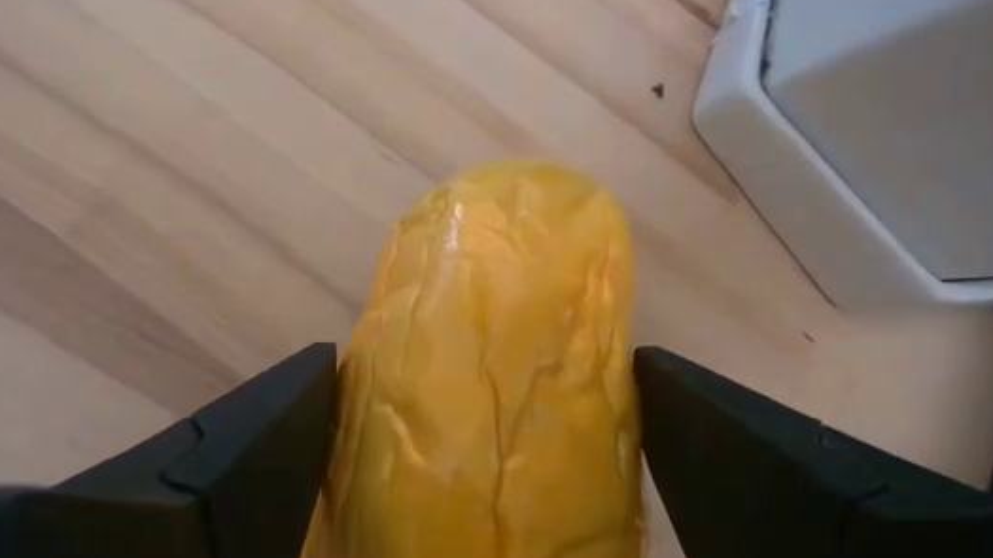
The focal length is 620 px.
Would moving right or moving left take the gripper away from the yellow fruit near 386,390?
right

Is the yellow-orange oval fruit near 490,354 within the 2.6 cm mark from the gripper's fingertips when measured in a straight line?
yes

